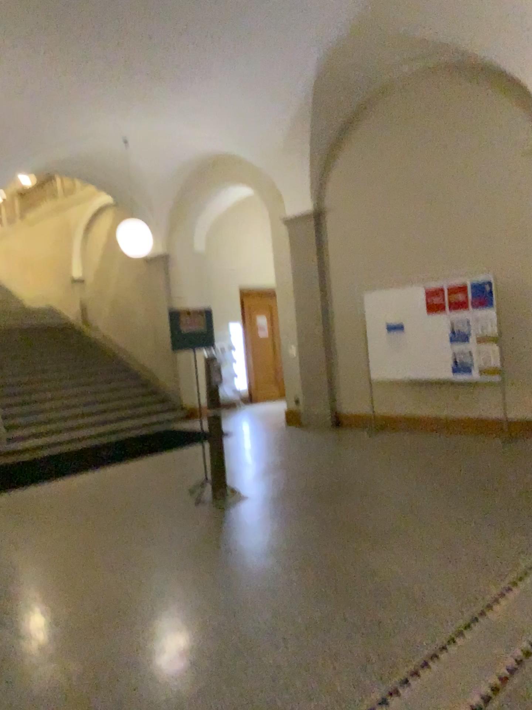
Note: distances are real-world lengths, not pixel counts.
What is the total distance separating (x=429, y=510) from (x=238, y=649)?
7.22 ft

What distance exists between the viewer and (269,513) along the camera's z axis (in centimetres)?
477

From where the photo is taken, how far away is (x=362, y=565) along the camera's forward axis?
3.60 meters

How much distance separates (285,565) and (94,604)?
1149mm

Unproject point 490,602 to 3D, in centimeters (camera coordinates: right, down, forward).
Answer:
(116, 131, 304)

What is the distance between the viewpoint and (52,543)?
4.43 meters

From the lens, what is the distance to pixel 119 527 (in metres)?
4.72

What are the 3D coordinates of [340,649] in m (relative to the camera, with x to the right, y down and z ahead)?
(0.35, 1.37, 2.69)

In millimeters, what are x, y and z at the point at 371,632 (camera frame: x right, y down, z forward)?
(507, 1357, 2820)

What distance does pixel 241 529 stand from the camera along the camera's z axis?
14.5ft

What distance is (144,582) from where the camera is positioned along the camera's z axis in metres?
3.61

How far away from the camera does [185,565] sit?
382cm

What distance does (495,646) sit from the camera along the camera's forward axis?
104 inches

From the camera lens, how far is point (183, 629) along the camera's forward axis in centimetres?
299
